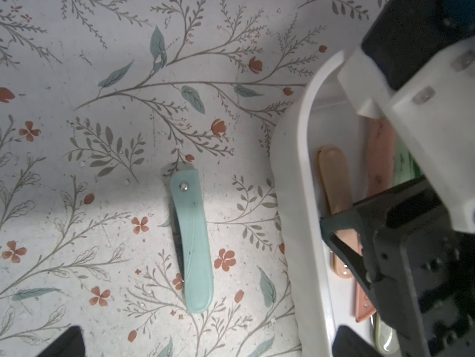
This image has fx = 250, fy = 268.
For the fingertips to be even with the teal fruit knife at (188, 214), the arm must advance 0.09 m.
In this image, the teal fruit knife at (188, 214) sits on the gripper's left.
